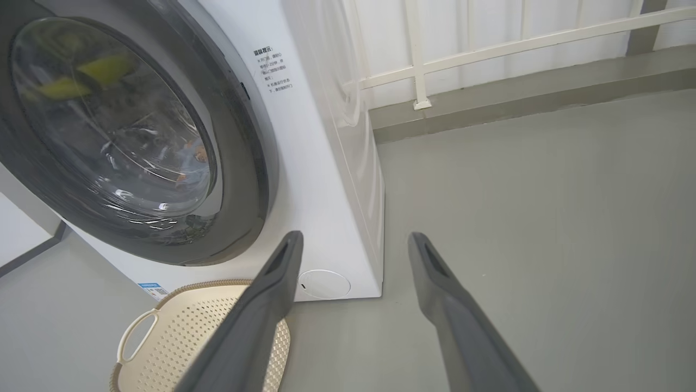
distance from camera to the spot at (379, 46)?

About 39.0 in.

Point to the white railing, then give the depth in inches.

(489, 51), 37.6 in

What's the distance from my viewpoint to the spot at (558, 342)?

About 16.7 in.

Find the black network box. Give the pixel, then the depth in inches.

No black network box visible.

